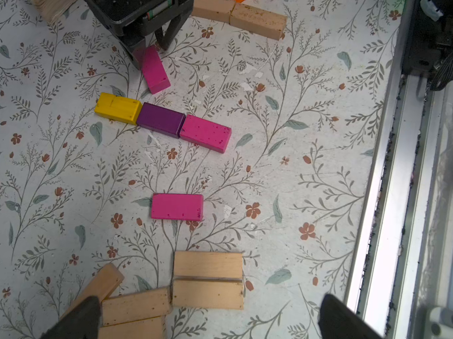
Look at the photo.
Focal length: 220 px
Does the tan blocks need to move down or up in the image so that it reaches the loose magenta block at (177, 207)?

up

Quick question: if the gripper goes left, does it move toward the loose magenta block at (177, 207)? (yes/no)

yes

